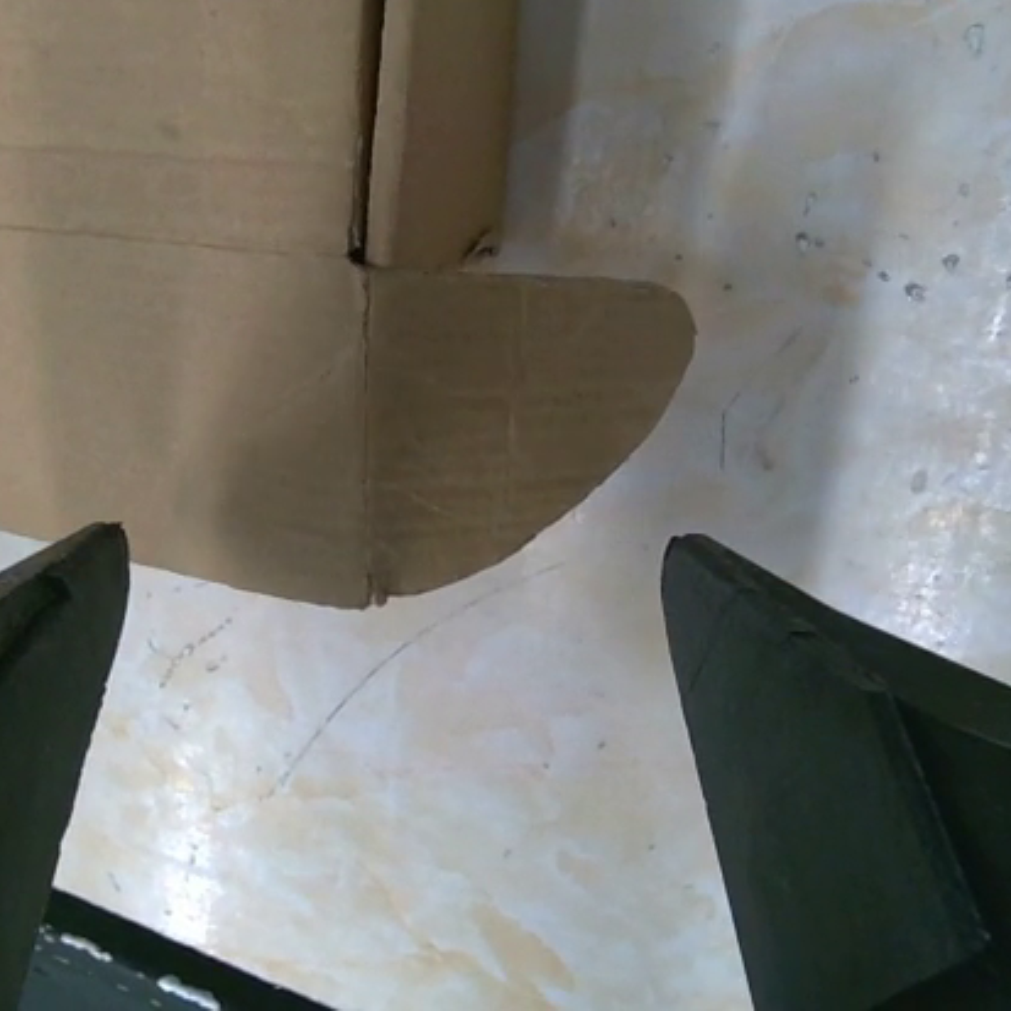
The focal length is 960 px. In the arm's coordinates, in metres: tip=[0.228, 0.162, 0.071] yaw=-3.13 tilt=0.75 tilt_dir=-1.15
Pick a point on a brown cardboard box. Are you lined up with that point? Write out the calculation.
Brown cardboard box: pixel (62, 165)
Spot straight below the gripper: (384, 561)
Gap right in the picture ≈ -0.051 m
Gap up in the picture ≈ 0.060 m
Picture right, in the arm's axes = (cos(yaw), sin(yaw)) = (cos(-3.13), sin(-3.13)) = (-1.000, -0.012)
Picture up, in the arm's axes = (-sin(yaw), cos(yaw)) = (0.012, -1.000)
Move = gap right · picture right + gap up · picture up = -0.051 · (-1.000, -0.012) + 0.060 · (0.012, -1.000) = (0.052, -0.059) m
Target = tip + move = (0.228, 0.162) + (0.052, -0.059) = (0.280, 0.103) m
Distance to move = √(0.052² + (-0.059)²) = 0.079 m
Lined up (within 0.02 m)? 0.079 ≥ 0.02, so no
